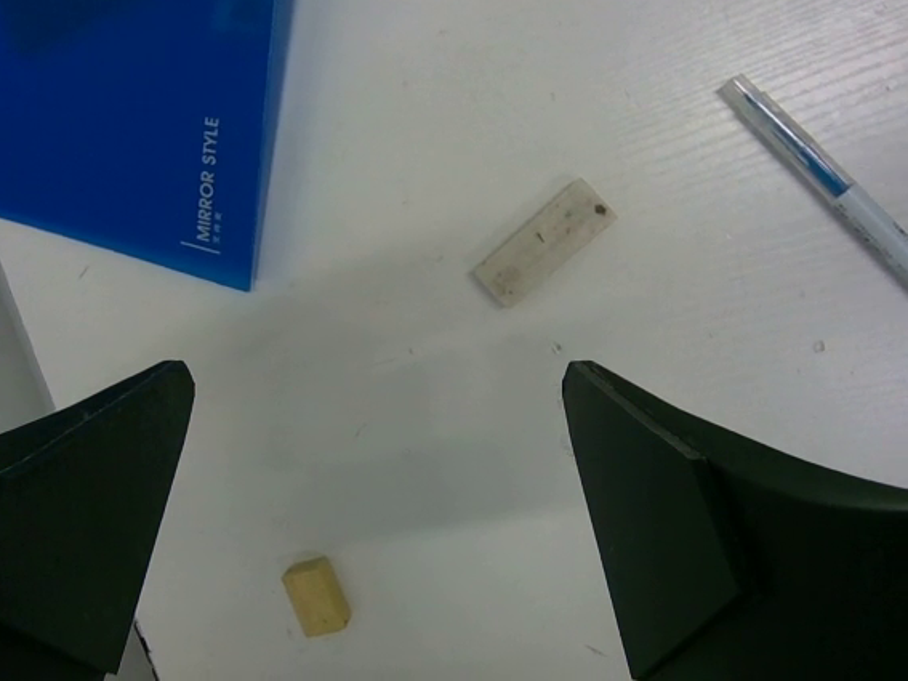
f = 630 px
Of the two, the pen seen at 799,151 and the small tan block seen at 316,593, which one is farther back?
The small tan block
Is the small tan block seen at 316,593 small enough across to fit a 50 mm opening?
Yes
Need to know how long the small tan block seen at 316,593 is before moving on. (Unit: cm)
3.5 cm
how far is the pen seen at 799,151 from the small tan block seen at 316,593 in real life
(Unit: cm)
26.9 cm
